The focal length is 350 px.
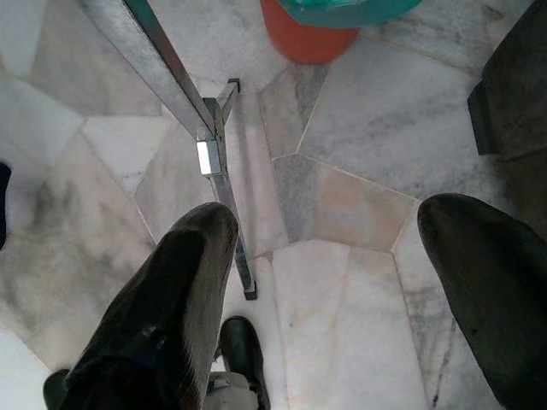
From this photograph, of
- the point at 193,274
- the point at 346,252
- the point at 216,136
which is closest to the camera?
the point at 193,274

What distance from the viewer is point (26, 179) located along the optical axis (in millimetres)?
681

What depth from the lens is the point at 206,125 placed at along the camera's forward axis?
12.38 inches

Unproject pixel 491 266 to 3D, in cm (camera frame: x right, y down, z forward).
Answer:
(4.4, 1.3, 7.0)

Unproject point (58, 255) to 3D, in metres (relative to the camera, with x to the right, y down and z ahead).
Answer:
(-0.417, 0.104, 0.665)

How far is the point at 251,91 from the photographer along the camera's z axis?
687 millimetres

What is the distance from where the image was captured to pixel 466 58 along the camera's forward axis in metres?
0.695

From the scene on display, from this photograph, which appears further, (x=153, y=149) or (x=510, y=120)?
(x=153, y=149)

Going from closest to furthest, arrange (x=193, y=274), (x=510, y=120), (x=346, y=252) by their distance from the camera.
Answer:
1. (x=193, y=274)
2. (x=510, y=120)
3. (x=346, y=252)

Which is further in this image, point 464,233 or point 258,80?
point 258,80

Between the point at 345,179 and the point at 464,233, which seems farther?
the point at 345,179

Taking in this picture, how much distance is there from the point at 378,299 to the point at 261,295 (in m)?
0.221

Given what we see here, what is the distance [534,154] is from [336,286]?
1.263ft

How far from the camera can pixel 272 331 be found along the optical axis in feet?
2.134

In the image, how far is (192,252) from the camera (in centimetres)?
7.0

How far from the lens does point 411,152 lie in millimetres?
679

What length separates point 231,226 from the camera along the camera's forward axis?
0.102 meters

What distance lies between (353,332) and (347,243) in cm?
16.7

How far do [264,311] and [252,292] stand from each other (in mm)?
46

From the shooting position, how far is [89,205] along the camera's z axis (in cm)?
67.4

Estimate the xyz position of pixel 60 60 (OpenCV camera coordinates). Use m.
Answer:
(-0.437, -0.290, 0.703)

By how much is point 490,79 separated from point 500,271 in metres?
0.654

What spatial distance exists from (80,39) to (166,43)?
66.9 centimetres
